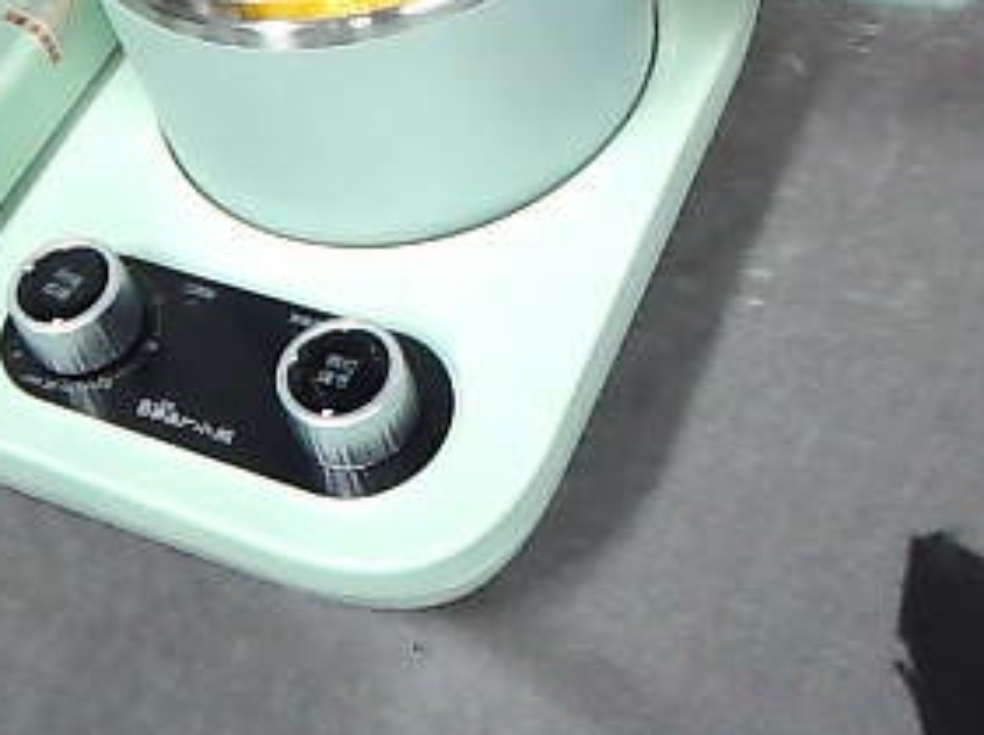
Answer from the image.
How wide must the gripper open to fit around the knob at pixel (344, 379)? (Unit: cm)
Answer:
3.2 cm
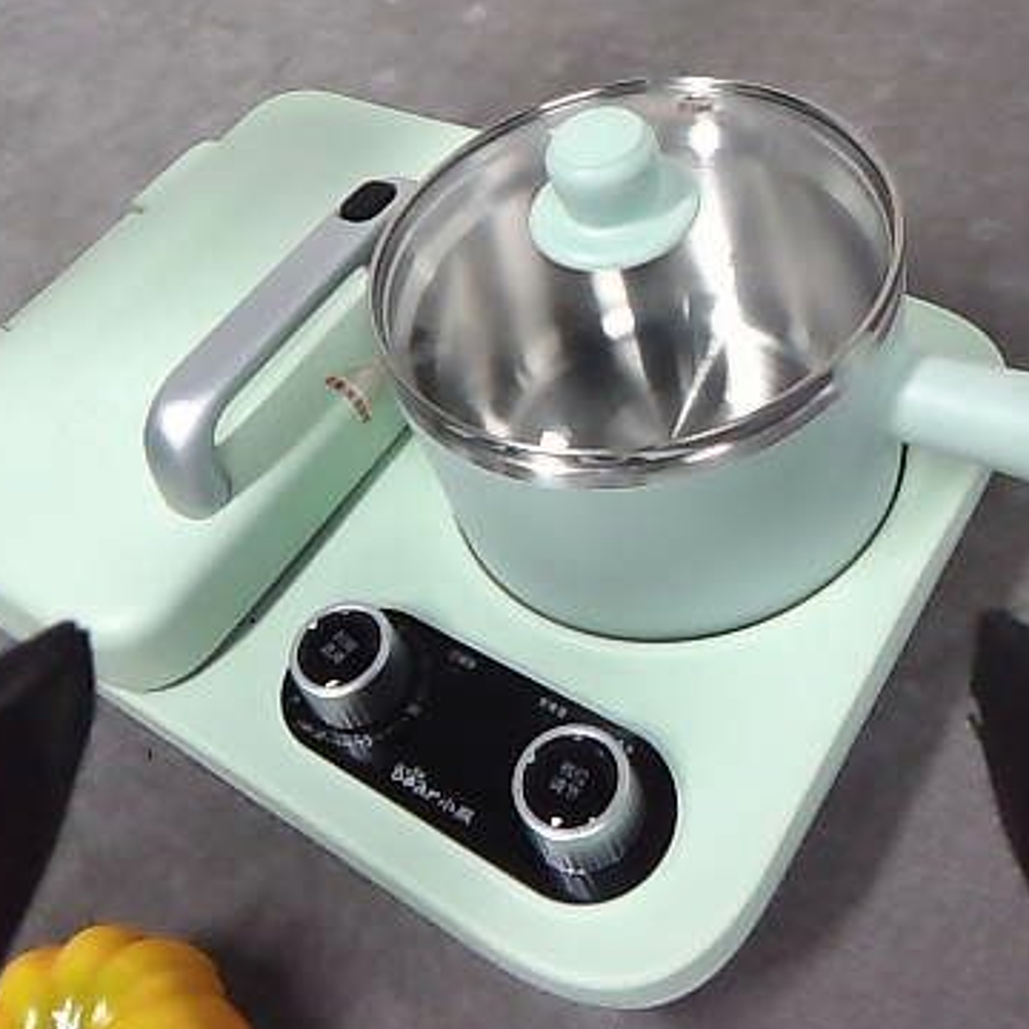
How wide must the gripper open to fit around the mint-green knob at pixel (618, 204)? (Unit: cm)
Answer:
4.3 cm
